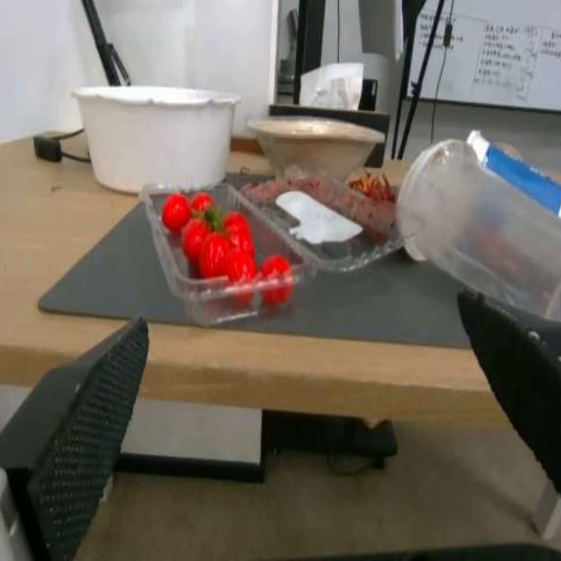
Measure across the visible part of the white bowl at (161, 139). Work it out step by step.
True span ≈ 17.5 cm
Edge pixels: (88, 139), (230, 139)
Span in pixels = 230 − 88 = 142 px
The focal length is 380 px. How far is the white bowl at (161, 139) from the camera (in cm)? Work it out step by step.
Distance from the camera = focal length × true span / span in pixels = 380 × 17.5 / 142 = 46.8 cm
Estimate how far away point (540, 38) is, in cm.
232.6
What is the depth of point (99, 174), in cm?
48.1
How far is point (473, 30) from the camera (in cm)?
229.9
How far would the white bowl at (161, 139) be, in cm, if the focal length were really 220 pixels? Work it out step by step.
Distance from the camera = focal length × true span / span in pixels = 220 × 17.5 / 142 = 27.1 cm
